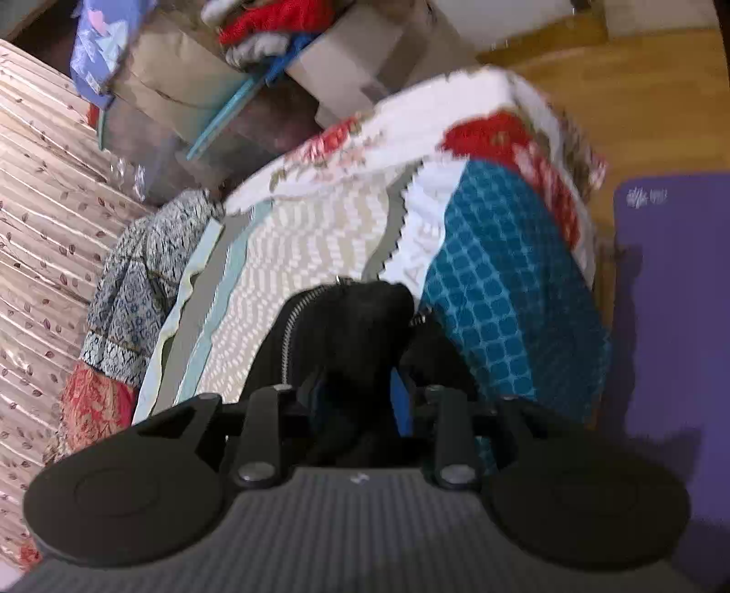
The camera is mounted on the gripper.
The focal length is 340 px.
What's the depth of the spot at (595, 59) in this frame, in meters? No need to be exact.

0.80 meters

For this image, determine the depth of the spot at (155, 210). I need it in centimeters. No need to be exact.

121 centimeters

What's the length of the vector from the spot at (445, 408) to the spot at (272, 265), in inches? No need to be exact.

14 inches

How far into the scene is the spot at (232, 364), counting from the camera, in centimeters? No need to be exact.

38 centimeters

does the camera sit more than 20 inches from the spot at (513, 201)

no

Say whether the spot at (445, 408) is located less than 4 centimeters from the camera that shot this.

no

